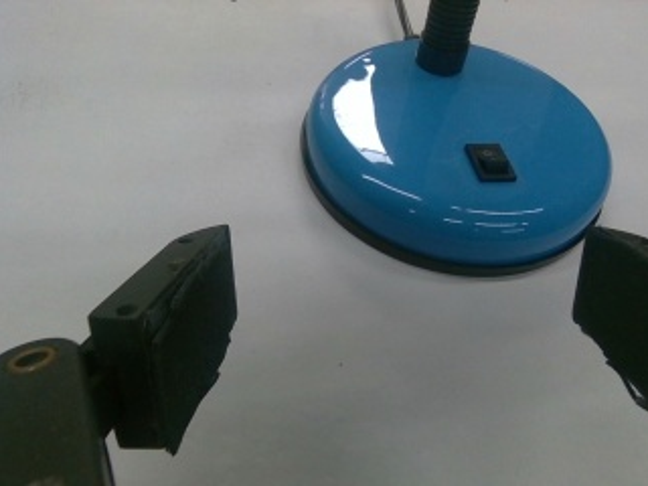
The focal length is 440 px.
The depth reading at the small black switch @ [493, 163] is seventeen centimetres.
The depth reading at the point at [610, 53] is twenty-eight centimetres.
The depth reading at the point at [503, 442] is thirteen centimetres.
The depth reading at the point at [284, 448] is thirteen centimetres.
